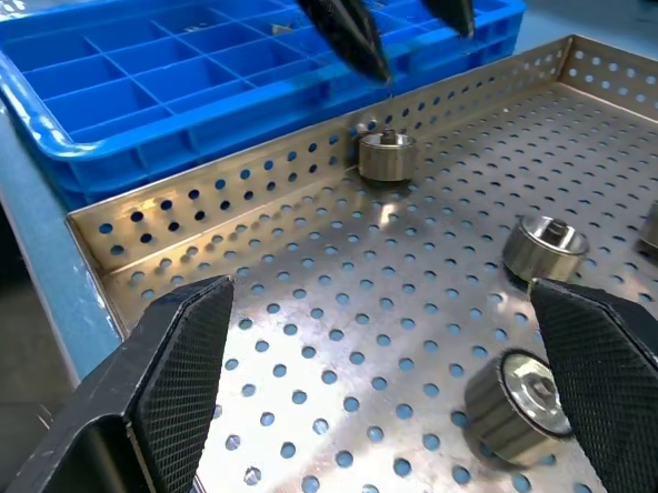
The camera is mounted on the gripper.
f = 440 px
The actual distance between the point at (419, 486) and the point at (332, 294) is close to 3.6 inches.
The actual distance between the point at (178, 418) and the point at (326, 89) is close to 9.1 inches.
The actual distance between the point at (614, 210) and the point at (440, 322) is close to 5.8 inches.
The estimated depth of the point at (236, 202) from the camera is 9.7 inches.
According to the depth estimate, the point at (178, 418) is 2.7 inches from the camera.
